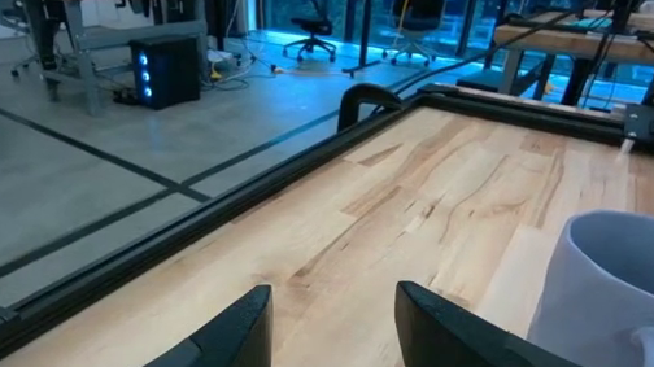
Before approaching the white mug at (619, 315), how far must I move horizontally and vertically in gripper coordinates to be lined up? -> Right 13.8 cm, then down 4.6 cm.
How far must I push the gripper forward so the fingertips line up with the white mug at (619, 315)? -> 6.8 cm.
